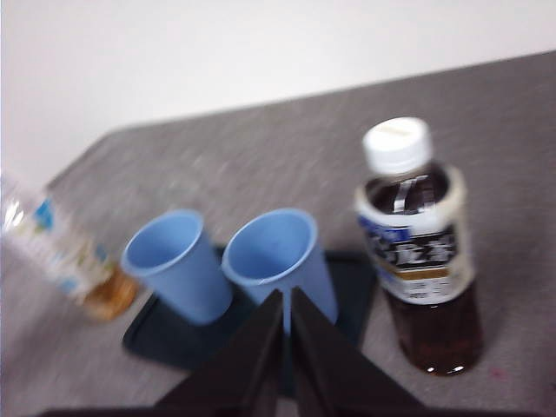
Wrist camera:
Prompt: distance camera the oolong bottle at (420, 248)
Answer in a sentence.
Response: Measured from the camera, the oolong bottle at (420, 248) is 22.8 centimetres away.

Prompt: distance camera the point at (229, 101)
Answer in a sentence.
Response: Measured from the camera, the point at (229, 101) is 86.0 centimetres away.

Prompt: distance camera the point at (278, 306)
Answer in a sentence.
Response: Measured from the camera, the point at (278, 306) is 10.7 centimetres away.

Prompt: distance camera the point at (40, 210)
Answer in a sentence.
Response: Measured from the camera, the point at (40, 210) is 39.0 centimetres away.

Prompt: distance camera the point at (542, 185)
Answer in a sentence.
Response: Measured from the camera, the point at (542, 185) is 41.6 centimetres away.

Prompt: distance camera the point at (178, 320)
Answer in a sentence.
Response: Measured from the camera, the point at (178, 320) is 44.4 centimetres away.

